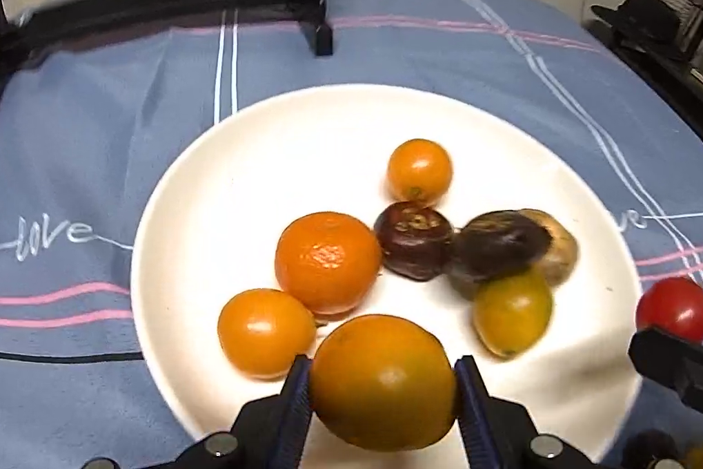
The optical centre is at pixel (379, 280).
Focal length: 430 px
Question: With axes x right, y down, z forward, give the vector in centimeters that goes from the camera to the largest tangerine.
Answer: [-2.1, 0.2, 16.9]

